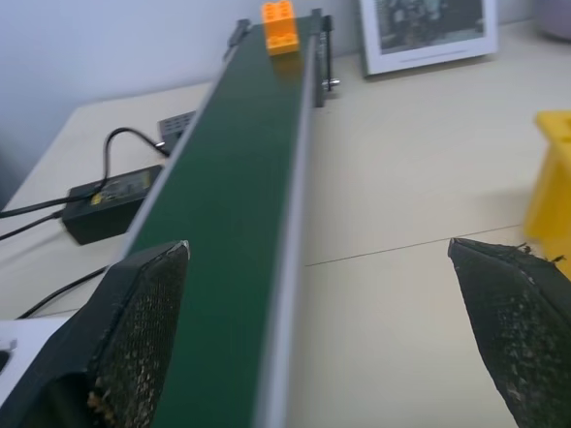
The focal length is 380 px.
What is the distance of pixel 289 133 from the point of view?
0.276 metres

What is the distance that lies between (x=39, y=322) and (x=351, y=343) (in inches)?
7.85

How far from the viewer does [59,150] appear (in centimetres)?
48.9

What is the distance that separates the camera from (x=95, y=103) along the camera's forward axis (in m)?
0.592

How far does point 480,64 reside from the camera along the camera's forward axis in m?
0.474

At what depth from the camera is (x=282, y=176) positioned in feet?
0.773

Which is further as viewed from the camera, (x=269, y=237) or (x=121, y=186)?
(x=121, y=186)

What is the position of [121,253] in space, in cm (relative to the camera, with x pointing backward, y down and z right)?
(-20.1, 2.1, -8.7)

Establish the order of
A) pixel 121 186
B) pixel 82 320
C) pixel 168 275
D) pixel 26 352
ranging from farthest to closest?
pixel 121 186, pixel 26 352, pixel 168 275, pixel 82 320

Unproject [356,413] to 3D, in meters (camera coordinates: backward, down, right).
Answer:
(-0.189, 0.101, 0.036)

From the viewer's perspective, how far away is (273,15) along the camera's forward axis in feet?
1.287

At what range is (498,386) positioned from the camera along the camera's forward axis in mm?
80

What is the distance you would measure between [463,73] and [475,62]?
35mm

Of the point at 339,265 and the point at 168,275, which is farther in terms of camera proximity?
the point at 339,265

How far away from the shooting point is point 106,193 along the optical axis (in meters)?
0.342

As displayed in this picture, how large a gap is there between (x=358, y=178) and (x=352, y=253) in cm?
8.8

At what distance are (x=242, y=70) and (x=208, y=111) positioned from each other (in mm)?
91

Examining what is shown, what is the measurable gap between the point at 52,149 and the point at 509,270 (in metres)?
0.554

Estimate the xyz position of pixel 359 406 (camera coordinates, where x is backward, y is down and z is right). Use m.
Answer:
(-0.192, 0.098, 0.038)

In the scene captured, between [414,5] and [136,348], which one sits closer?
[136,348]

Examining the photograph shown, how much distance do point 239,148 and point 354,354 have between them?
6.14 inches

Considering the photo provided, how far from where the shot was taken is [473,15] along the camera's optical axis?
1.486ft

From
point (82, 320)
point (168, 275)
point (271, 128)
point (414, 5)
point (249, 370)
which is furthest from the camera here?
point (414, 5)
